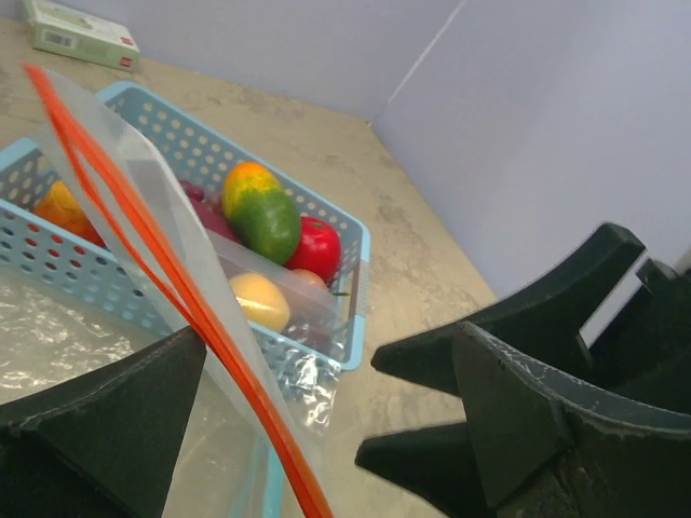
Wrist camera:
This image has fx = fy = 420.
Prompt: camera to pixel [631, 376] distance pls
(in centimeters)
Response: 15

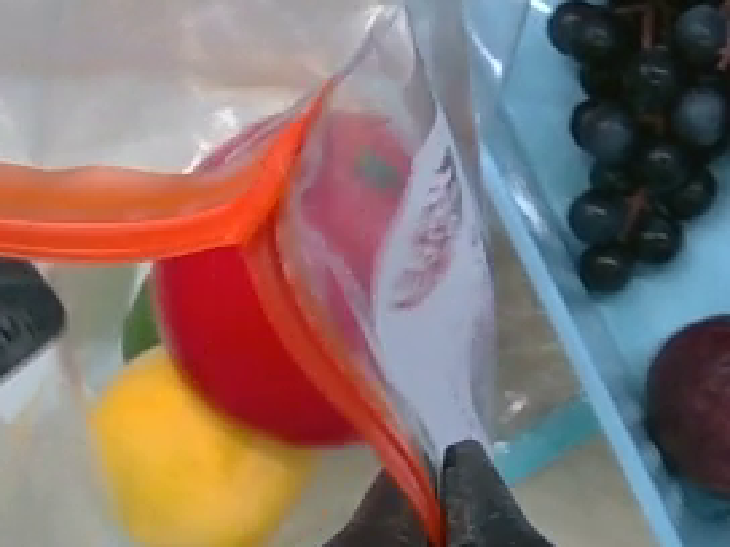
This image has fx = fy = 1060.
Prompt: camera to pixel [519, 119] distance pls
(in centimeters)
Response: 37

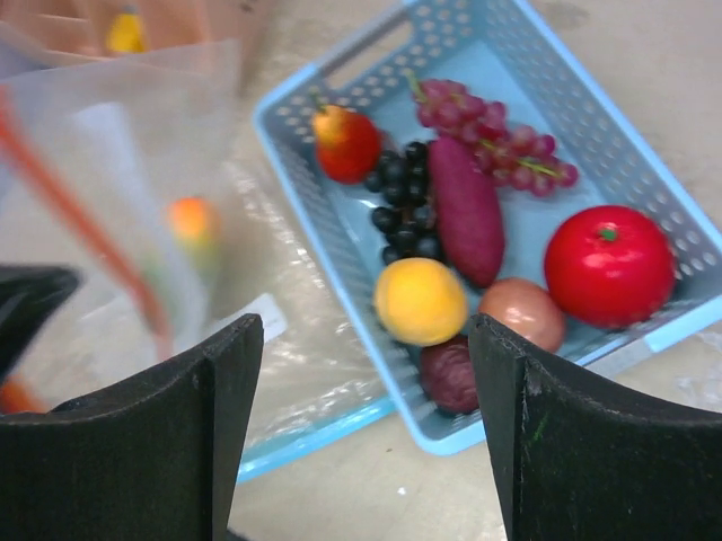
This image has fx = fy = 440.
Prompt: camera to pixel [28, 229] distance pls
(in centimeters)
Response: 53

